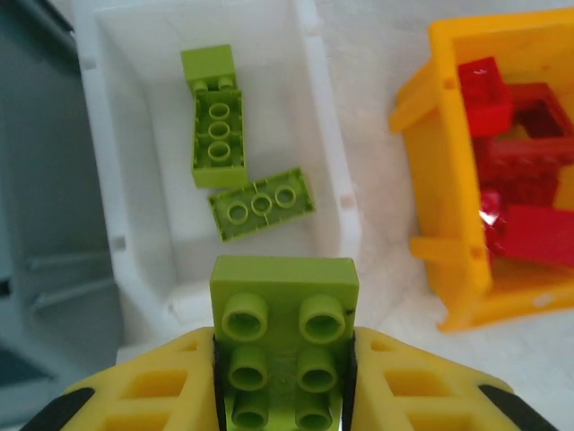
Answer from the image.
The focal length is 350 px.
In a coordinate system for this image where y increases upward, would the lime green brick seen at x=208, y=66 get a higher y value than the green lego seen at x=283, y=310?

Yes.

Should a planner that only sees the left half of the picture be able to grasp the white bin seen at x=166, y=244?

Yes.

